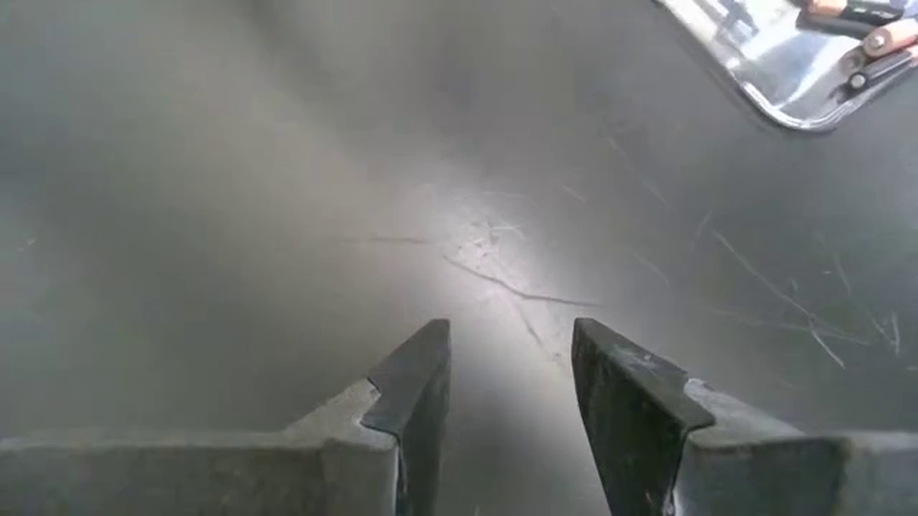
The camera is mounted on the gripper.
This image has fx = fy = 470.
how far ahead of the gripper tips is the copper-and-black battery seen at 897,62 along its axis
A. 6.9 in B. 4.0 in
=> A.
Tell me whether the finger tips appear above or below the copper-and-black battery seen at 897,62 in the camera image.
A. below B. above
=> A.
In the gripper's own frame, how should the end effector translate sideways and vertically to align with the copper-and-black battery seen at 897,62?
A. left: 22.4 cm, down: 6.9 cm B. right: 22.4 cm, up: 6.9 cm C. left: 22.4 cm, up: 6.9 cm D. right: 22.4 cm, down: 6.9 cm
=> B.
